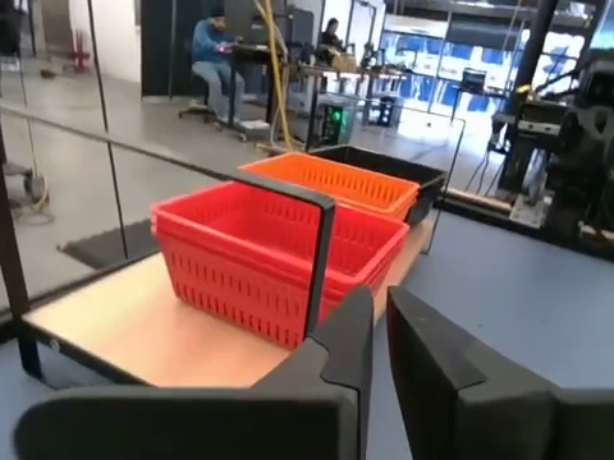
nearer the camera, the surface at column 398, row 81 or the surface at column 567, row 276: The surface at column 567, row 276.
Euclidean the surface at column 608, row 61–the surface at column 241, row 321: 0.5 m.
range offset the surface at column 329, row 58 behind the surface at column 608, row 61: 3.3 m.
